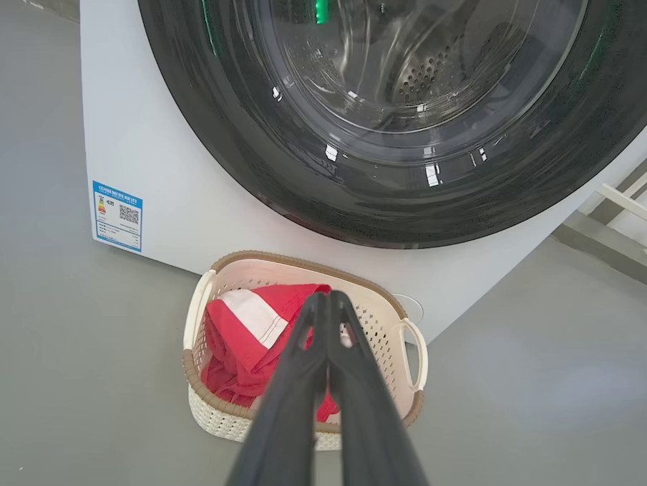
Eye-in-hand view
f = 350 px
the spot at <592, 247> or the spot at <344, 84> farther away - the spot at <592, 247>
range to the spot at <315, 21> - 0.337 m
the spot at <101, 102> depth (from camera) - 0.376 m
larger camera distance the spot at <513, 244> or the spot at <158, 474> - the spot at <513, 244>
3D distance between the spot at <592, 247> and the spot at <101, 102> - 1.523 m
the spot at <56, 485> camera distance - 0.324 m
